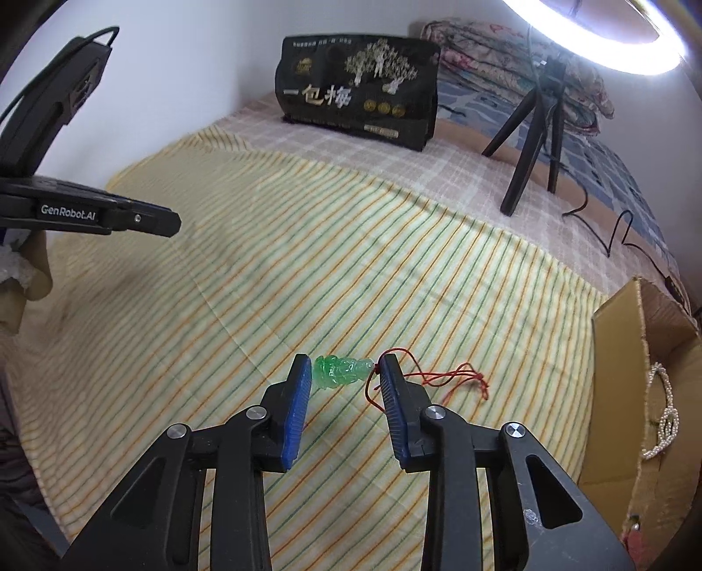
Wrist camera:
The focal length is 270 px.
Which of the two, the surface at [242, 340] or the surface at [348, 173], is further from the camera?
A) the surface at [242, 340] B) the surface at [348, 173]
B)
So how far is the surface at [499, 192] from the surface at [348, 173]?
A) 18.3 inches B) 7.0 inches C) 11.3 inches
B)
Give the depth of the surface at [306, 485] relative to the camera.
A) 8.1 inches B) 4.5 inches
B)
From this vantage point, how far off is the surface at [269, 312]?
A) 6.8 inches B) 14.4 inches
A)
